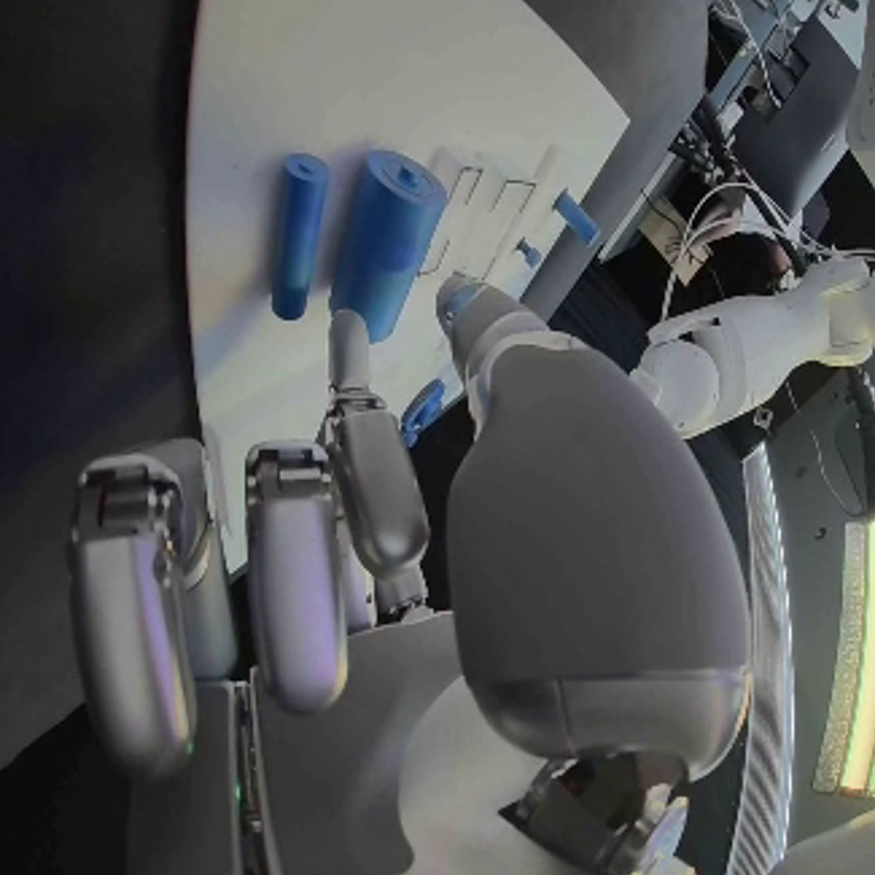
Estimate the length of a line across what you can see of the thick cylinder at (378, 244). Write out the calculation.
Real size ≈ 3.0 cm
Endpoints: (346, 231), (421, 261)
Apparent size = sqrt((421 - 346)^2 + (261 - 231)^2) = 81 px
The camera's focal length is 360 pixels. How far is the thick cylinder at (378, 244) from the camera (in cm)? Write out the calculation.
Depth = focal length * real size / apparent size = 360 * 3.0 / 81 = 13.3 cm
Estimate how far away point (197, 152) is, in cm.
7.6
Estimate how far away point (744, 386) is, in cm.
30.8
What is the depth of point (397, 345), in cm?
25.9
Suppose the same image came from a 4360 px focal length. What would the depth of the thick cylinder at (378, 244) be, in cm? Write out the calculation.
Depth = focal length * real size / apparent size = 4360 * 3.0 / 81 = 161.5 cm
